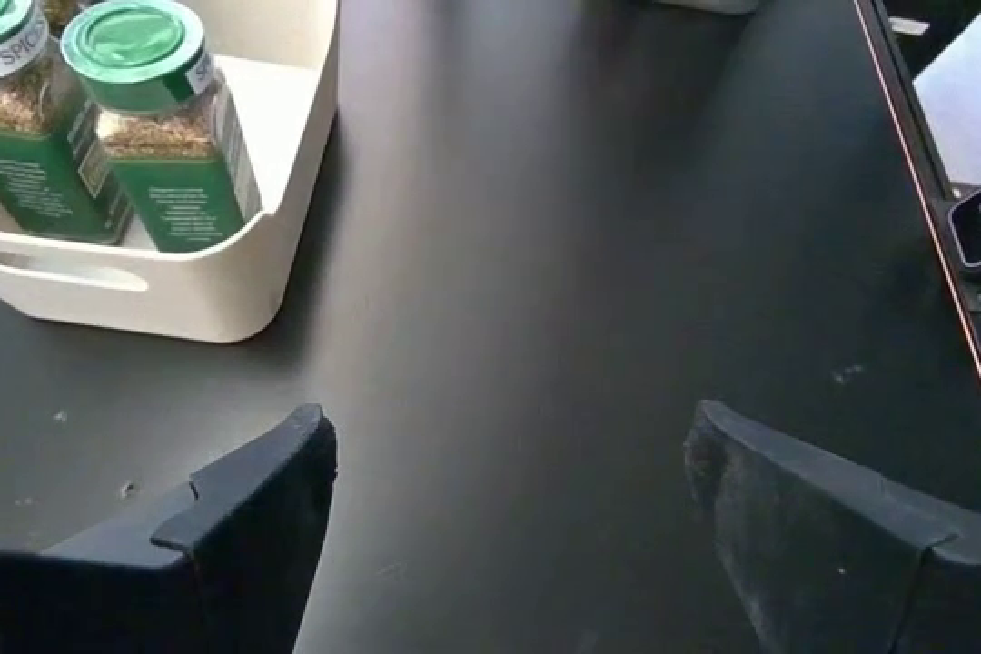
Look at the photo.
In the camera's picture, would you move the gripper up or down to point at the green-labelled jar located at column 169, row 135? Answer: up
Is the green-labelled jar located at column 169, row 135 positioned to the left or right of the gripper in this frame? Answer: left
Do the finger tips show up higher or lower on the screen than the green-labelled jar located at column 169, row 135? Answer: lower
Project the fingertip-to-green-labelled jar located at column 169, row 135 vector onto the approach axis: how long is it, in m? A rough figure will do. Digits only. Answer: 0.12
